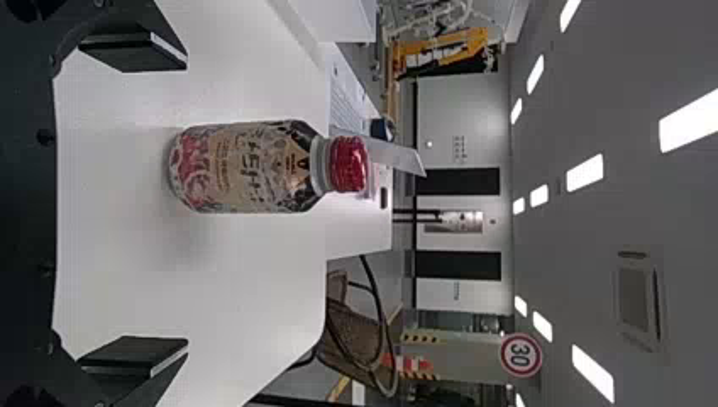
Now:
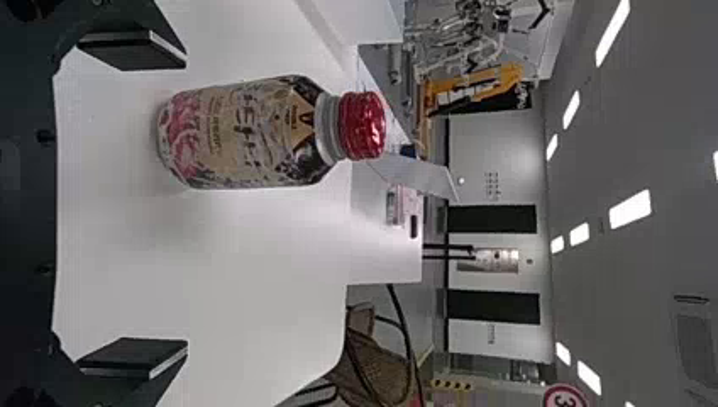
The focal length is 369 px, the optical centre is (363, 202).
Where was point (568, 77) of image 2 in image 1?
[533, 41]
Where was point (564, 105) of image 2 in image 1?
[529, 69]
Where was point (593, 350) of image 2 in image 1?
[548, 301]
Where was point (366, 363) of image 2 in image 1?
[341, 328]
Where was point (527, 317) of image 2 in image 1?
[489, 274]
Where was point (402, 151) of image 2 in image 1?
[372, 127]
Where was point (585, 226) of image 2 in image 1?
[544, 188]
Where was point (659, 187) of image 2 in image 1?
[612, 153]
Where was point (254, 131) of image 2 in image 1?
[259, 174]
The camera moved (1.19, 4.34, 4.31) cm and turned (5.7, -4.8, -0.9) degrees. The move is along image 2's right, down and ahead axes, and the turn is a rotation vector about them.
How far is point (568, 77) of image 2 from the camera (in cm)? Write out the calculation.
In image 1: (533, 41)
Lens distortion: small
With the camera's turn undone = (533, 41) rotated by (-5.7, 4.8, 0.9) degrees = (567, 80)
Parallax in y = 80 − 77 = 3 px, too small to triangulate
Depth by eye ≈ 685.5 cm
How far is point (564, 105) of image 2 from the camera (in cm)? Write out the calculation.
In image 1: (529, 69)
Lens distortion: small
With the camera's turn undone = (529, 69) rotated by (-5.7, 4.8, 0.9) degrees = (564, 107)
Parallax in y = 107 − 105 = 2 px, too small to triangulate
Depth by eye ≈ 713.2 cm
